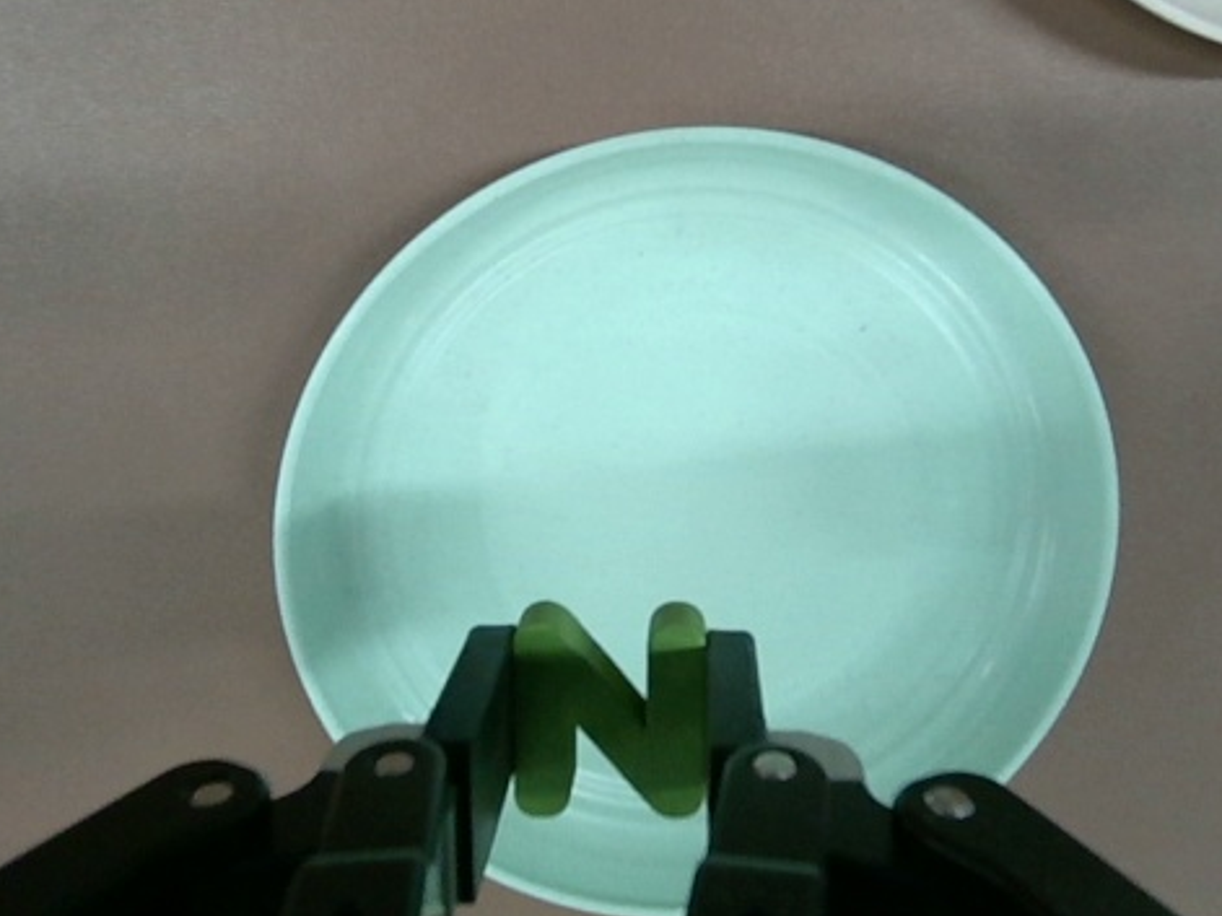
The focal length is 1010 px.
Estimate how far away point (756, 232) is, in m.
0.239
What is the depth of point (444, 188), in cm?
24.0
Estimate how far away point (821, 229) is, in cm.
23.8
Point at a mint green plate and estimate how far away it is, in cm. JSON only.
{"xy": [730, 374], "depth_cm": 25.0}
